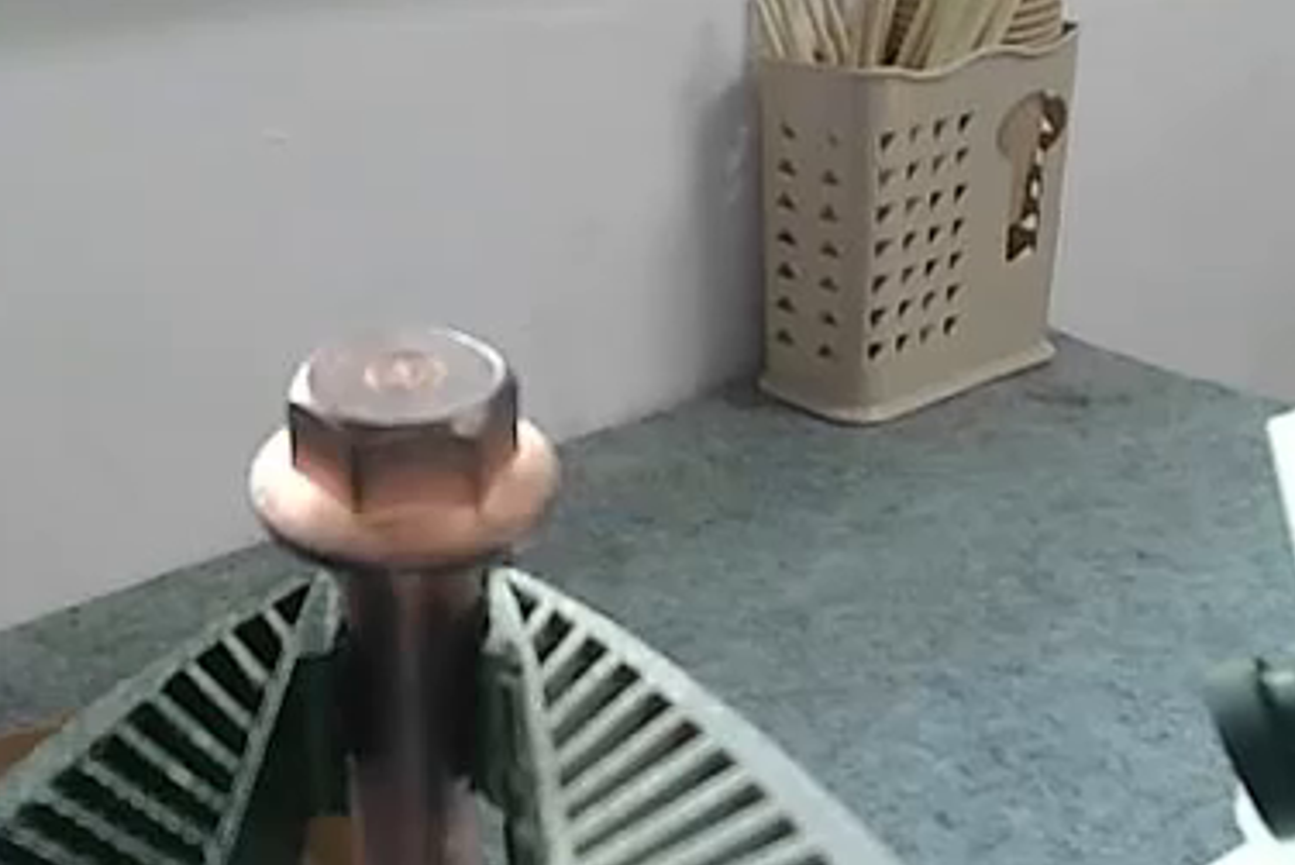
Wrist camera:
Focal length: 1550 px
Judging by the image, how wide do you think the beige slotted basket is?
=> 13.2 cm
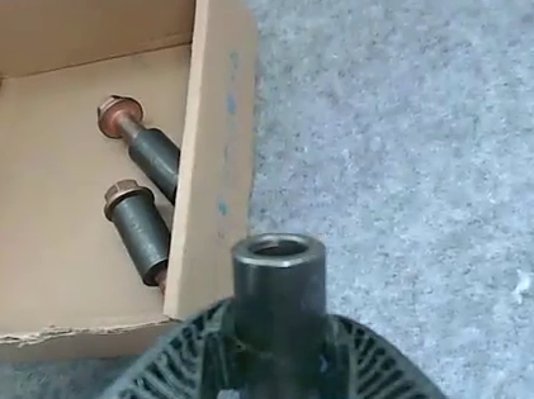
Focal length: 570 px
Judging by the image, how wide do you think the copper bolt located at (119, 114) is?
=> 1.9 cm
